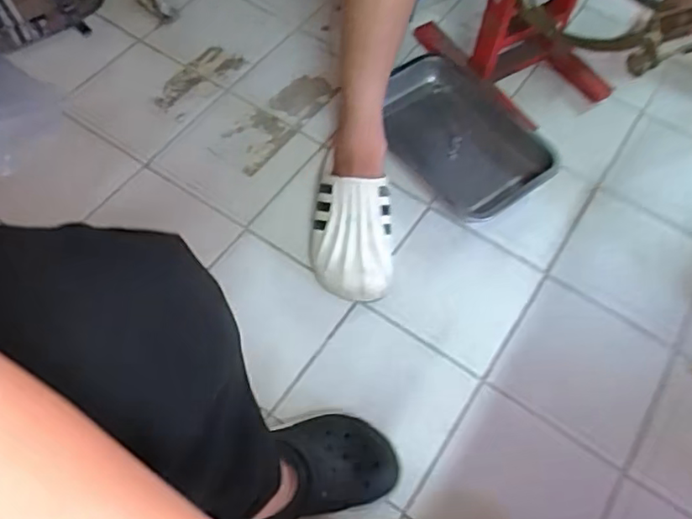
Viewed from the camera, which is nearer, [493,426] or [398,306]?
[493,426]

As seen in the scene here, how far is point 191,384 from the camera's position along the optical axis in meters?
0.31

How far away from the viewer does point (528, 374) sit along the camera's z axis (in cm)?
80.5

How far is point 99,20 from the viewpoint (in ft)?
3.49

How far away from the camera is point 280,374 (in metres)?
0.79

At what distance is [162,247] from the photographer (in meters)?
0.33

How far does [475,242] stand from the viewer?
897mm

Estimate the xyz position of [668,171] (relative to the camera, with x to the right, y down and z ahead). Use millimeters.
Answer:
(488, -133, 939)

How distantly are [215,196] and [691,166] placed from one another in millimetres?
721

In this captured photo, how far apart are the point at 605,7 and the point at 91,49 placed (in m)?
0.90

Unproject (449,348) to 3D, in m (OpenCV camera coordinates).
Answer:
(0.138, 0.119, 0.823)

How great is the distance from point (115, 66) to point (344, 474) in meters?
0.76

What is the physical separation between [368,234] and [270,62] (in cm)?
42.7

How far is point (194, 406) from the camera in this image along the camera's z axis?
1.044ft

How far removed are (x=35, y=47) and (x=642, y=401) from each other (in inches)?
40.98

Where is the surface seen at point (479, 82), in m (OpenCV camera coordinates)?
(0.219, -0.288, 1.011)

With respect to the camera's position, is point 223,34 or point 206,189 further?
point 223,34

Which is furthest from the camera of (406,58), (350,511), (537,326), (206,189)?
(406,58)

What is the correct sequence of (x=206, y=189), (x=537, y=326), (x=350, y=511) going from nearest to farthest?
1. (x=350, y=511)
2. (x=537, y=326)
3. (x=206, y=189)

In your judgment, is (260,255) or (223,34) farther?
(223,34)

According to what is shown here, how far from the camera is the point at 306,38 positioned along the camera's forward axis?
3.557 feet

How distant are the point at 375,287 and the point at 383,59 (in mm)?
287

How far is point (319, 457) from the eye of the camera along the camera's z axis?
684mm
